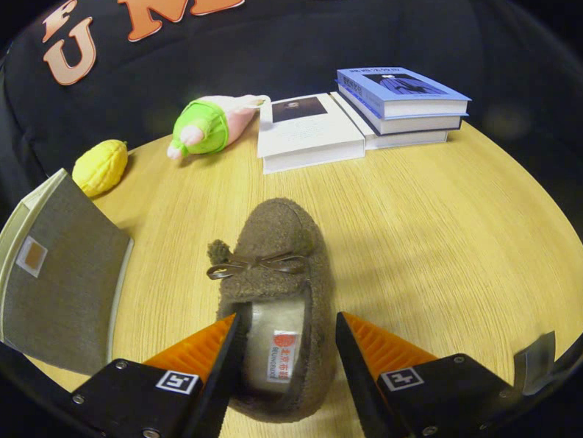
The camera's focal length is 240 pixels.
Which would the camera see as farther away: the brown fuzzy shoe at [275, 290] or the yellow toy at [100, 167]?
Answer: The yellow toy.
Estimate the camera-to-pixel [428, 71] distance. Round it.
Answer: 52cm.
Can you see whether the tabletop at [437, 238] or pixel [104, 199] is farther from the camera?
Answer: Pixel [104, 199].
